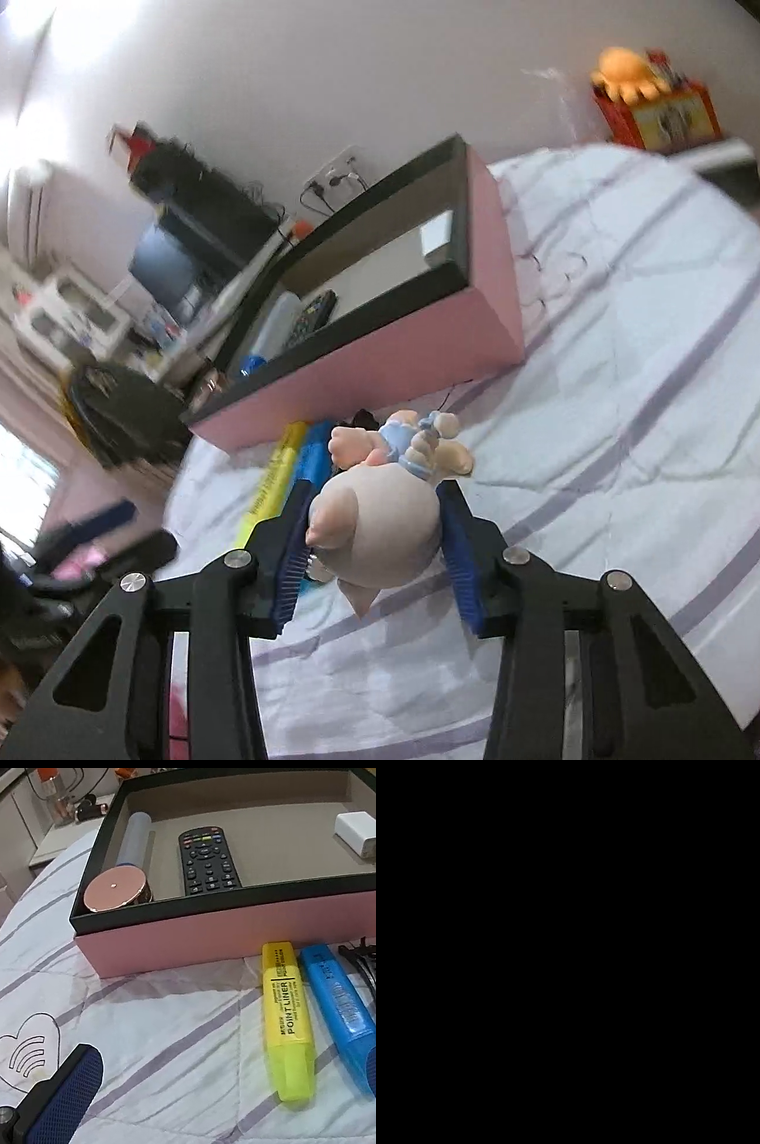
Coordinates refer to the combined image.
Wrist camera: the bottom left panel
<question>Is the yellow marker at (288, 1022)'s width under 6 cm? Answer in JSON.</question>
<answer>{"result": true}</answer>
<question>Camera distance of the blue marker at (336, 1003)? (Unit: cm) Roughly is fine. Answer in JSON.</question>
<answer>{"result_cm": 18}</answer>
<question>Do you think the pink box at (270, 929) or the striped table at (156, 1111) is closer to the camera? Answer in JSON.</question>
<answer>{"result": "striped table"}</answer>
<question>I want to know how far the yellow marker at (288, 1022) is from the camera. (Unit: cm) Roughly is fine. Answer in JSON.</question>
<answer>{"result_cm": 17}</answer>
